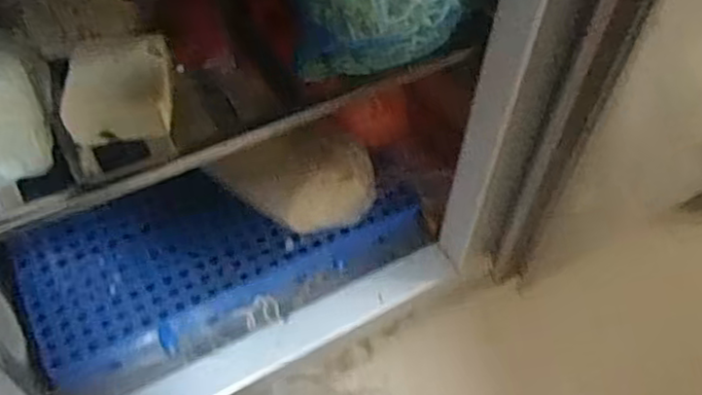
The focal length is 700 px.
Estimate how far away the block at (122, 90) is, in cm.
56.8
